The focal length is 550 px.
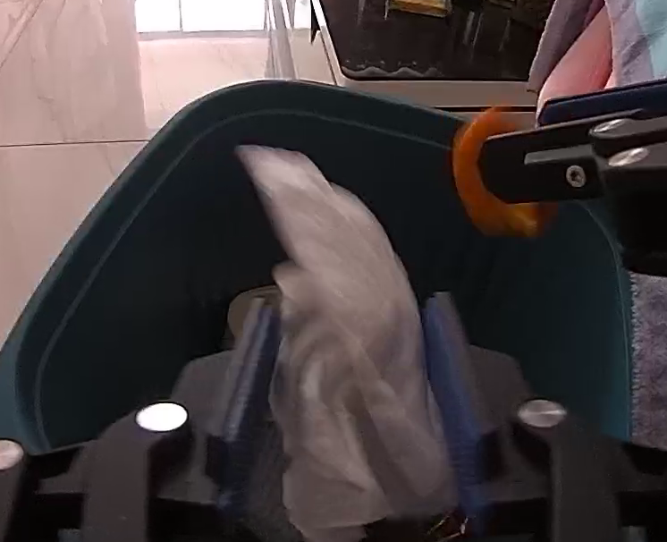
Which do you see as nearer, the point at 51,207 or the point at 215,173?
the point at 215,173

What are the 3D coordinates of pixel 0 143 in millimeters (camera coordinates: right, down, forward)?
(-792, -267, 1101)

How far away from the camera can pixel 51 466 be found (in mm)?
76

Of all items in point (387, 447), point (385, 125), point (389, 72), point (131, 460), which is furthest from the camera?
point (389, 72)

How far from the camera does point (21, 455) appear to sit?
70 millimetres

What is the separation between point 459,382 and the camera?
3.60 inches

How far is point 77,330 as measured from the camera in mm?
153

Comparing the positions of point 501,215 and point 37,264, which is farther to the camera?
point 37,264

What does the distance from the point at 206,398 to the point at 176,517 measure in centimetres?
2.4

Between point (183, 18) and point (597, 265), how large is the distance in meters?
1.637

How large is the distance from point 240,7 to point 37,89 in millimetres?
709

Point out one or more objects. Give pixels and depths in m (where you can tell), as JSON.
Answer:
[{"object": "orange scrap", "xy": [472, 174]}, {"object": "teal trash bin", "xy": [94, 273], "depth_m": 0.159}, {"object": "blurred white crumpled plastic wad", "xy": [352, 363], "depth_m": 0.113}]

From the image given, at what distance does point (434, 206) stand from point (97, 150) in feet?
3.601

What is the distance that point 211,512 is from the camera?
0.069 metres

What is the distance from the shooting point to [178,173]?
0.189 metres

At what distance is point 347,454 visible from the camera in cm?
11.1

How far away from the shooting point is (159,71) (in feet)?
4.353

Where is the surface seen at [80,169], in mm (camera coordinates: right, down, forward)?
(-546, -200, 1076)
